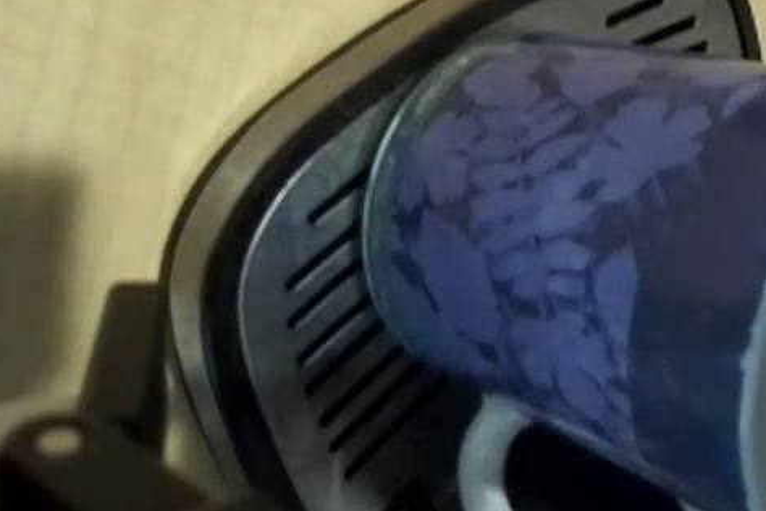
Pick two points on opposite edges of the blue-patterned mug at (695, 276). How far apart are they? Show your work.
True size ≈ 6.9 cm
Edge pixels: (669, 491), (723, 60)
Apparent size = √((723 − 669)² + (491 − 60)²) = 434 px
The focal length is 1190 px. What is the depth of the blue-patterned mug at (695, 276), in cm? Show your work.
Distance from the camera = focal length × true size / apparent size = 1190 × 6.9 / 434 = 18.9 cm
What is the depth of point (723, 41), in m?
0.294
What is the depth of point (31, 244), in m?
0.223
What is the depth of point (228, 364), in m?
0.238
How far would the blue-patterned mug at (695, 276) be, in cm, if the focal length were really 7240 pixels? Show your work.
Distance from the camera = focal length × true size / apparent size = 7240 × 6.9 / 434 = 115.1 cm
